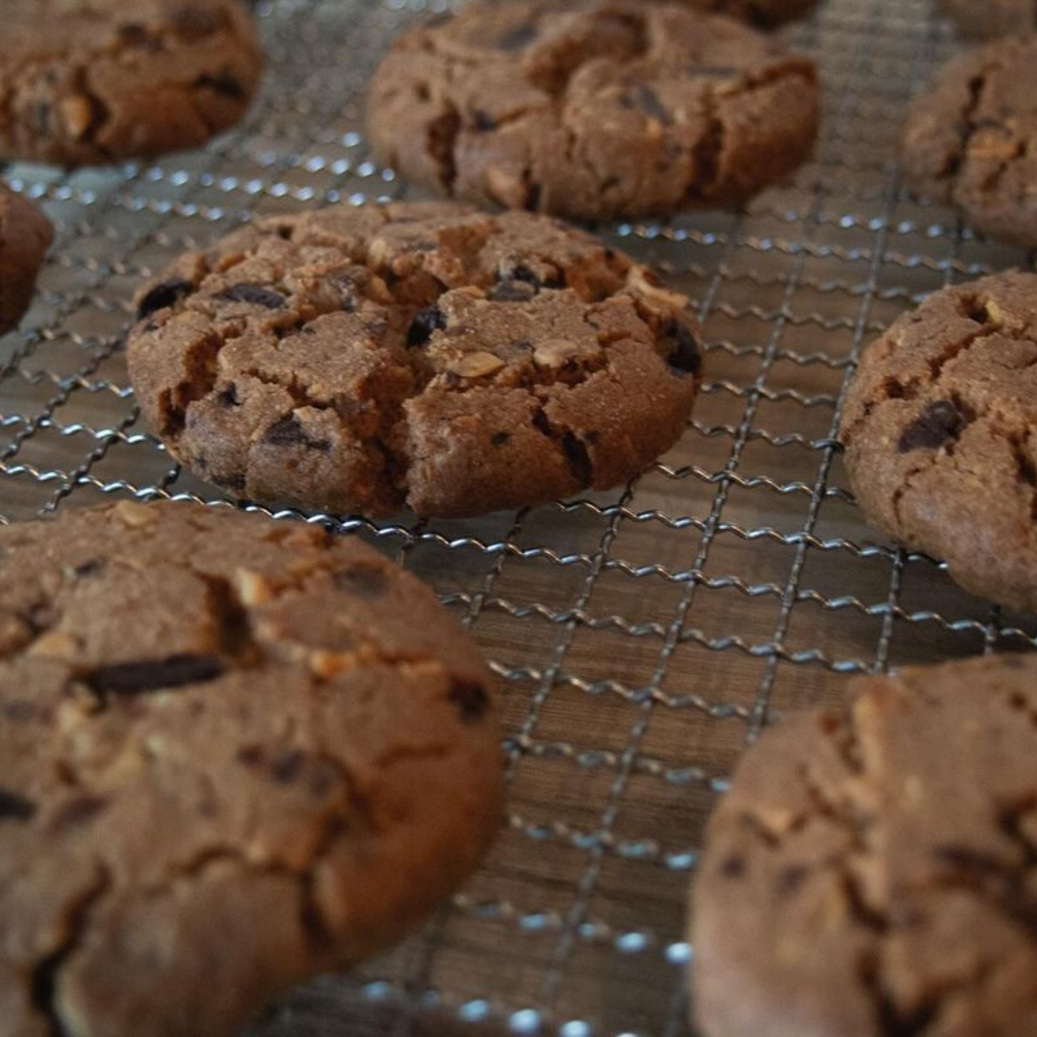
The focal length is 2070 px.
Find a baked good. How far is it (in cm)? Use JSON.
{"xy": [411, 360], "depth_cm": 25.8}
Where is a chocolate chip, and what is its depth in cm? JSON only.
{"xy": [155, 674], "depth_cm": 21.4}
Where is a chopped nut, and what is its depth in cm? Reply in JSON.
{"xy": [655, 290], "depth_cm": 27.2}
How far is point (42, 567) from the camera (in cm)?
22.8
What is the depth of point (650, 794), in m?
0.23
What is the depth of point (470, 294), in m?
0.26
